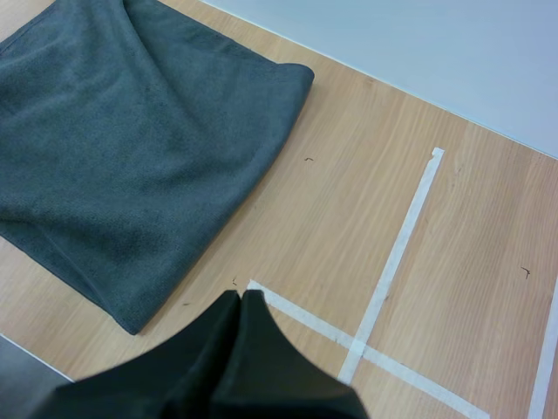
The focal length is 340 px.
I'd like the distance from the camera to the tape cross seen at (x=384, y=280). Roughly is fine. Write numbers in words.
Thirty-four centimetres
how much further back is point (x=184, y=148) compared to point (x=407, y=331)
Roughly is fine. Write numbers in words.
Five centimetres
Given point (x=322, y=360) and point (x=350, y=153), return the one farther from the camera.
Point (x=350, y=153)
How far away from the viewer does the towel seen at (x=131, y=158) sit? Roughly is fine. Write numbers in words.
Thirty-seven centimetres
What's the depth of point (x=237, y=235) in this frame? Roughly is fine. Write numbers in words.
Thirty-five centimetres
Quick check: how far is the tape cross seen at (x=384, y=280) from the towel seen at (x=131, y=158)? Roughly is fine. Write numbers in words.
Thirty centimetres
